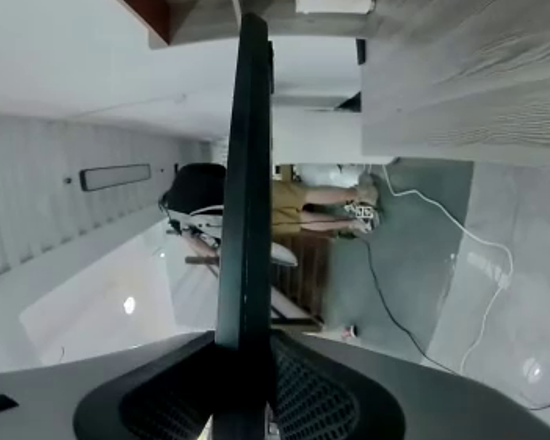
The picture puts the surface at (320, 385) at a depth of 2.7 in.
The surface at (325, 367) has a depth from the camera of 2.8 in.
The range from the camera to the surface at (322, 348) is 3.4 in.
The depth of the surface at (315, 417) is 2.7 in.
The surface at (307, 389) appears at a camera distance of 2.9 in.
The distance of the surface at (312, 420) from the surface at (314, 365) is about 0.8 in.
